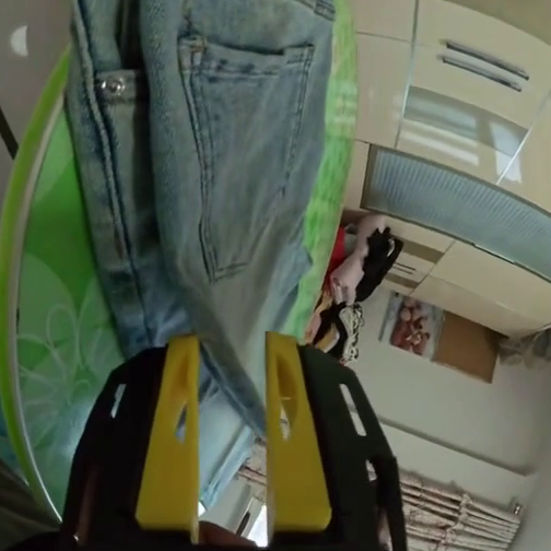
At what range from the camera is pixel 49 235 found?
120mm

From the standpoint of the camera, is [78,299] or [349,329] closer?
[78,299]

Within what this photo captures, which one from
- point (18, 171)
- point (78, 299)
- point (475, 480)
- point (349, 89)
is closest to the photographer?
point (18, 171)

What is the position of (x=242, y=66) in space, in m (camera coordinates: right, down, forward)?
(-0.017, -0.146, 0.189)

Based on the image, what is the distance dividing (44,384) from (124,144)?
136 millimetres

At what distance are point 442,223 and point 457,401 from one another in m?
1.710

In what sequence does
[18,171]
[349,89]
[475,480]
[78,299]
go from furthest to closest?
[475,480], [349,89], [78,299], [18,171]

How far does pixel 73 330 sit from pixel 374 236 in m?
1.531

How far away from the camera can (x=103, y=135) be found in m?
0.122

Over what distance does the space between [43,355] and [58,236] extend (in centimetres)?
6.5

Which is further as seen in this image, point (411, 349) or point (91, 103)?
point (411, 349)

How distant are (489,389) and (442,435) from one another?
0.615 m

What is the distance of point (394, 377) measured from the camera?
2.407 m

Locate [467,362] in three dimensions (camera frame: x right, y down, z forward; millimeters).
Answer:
(1716, 665, 2377)

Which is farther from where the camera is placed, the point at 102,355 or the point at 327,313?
the point at 327,313

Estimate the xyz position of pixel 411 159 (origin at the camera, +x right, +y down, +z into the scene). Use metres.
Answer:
(0.549, -0.478, 1.160)

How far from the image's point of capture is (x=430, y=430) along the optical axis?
219.3 cm

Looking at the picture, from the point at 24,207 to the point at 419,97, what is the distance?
1129 millimetres

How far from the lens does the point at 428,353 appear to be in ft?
8.046

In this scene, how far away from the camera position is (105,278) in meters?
0.158

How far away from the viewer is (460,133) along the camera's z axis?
941 mm

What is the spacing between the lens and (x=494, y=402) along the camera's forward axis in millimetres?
2226

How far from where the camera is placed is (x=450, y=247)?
5.154 feet
